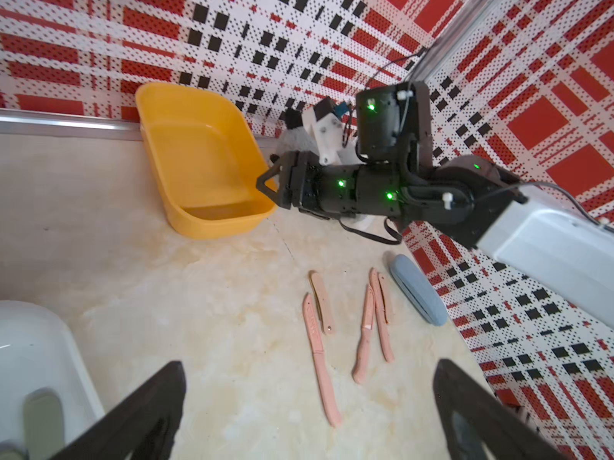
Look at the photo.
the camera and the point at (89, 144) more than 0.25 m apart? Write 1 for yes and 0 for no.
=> 1
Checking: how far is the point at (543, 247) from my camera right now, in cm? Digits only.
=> 19.9
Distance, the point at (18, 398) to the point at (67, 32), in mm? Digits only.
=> 375
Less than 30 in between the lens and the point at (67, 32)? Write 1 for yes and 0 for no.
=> 1
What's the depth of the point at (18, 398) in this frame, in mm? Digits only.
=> 221
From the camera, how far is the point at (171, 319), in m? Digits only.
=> 0.308
